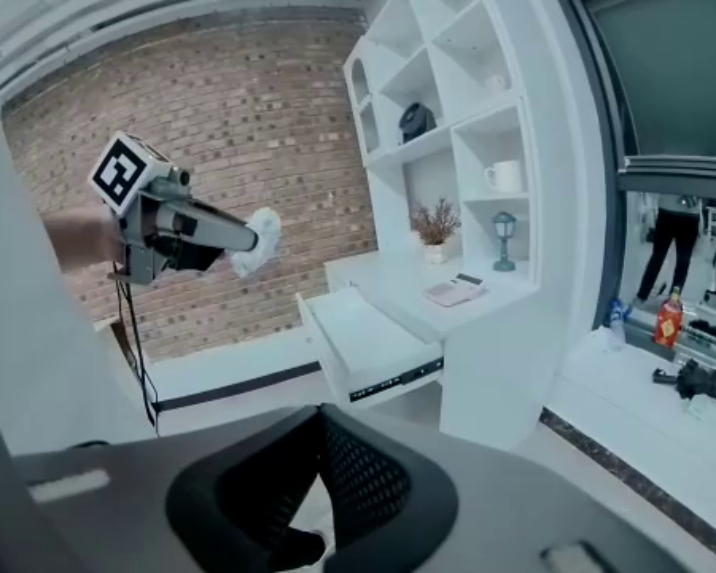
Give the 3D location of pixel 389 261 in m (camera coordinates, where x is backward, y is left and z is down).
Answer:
(-1.171, -0.151, -0.120)

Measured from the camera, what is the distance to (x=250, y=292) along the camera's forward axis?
138.7 centimetres

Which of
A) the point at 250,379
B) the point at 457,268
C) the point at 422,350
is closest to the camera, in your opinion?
the point at 422,350

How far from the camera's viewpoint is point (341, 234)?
5.023ft

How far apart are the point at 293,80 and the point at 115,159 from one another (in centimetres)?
155.0

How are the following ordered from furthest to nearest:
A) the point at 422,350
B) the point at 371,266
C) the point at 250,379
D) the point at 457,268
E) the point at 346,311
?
the point at 250,379, the point at 371,266, the point at 346,311, the point at 457,268, the point at 422,350

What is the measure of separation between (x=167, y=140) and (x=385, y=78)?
3.987 ft

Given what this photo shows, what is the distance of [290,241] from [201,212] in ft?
4.09

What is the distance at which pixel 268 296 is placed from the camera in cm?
143.8

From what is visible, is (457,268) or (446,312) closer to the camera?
(446,312)

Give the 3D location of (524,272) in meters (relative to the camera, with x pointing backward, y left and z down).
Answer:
(-0.707, -0.532, -0.044)

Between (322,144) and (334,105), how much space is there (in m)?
0.28

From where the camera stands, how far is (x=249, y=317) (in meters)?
1.42

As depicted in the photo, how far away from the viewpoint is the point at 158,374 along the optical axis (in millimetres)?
1224

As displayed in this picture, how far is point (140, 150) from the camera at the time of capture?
155 millimetres

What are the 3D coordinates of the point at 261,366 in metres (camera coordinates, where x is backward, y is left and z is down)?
(-1.473, 0.635, 0.541)

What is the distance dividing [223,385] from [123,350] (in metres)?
0.73

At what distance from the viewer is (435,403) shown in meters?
1.22

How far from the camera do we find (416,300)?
2.245 ft

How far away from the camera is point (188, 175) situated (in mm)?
230

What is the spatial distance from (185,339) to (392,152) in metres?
1.61

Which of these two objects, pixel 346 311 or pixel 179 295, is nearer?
pixel 346 311

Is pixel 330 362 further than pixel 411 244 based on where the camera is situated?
No
